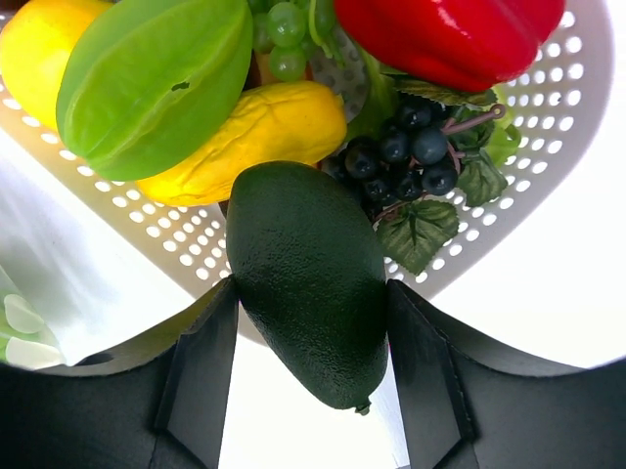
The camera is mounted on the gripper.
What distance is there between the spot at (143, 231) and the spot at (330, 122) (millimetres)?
113 millimetres
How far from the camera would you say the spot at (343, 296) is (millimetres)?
Maybe 130 millimetres.
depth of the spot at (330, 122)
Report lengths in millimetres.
About 189 millimetres from the camera.
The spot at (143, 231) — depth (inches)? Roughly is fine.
Around 8 inches.
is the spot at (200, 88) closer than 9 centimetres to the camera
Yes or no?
no
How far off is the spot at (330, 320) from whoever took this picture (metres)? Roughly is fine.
Somewhere near 0.13 metres.
